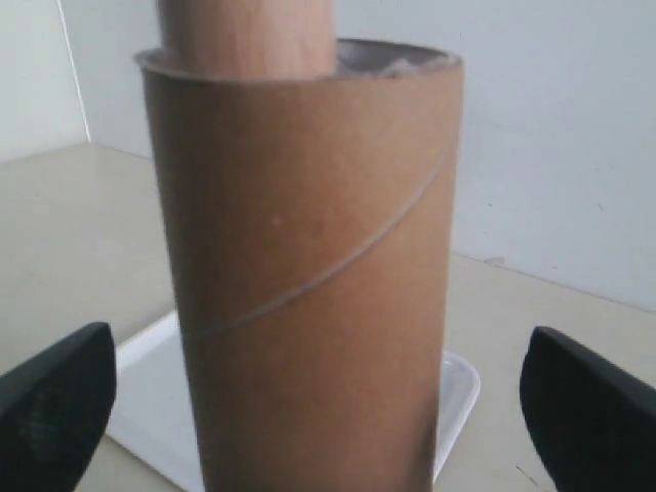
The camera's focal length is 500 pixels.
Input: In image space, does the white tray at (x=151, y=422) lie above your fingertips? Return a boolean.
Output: False.
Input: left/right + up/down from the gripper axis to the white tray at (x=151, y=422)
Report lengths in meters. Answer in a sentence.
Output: The alignment correction needed for the white tray at (x=151, y=422) in the gripper frame is 0.120 m left and 0.183 m down.
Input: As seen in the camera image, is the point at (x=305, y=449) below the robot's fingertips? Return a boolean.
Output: True.
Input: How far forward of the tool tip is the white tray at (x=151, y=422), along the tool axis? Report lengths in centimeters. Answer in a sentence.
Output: Along the tool axis, the white tray at (x=151, y=422) sits beyond the tool tip by 18.5 cm.
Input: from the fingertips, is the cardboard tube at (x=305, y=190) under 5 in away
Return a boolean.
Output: True
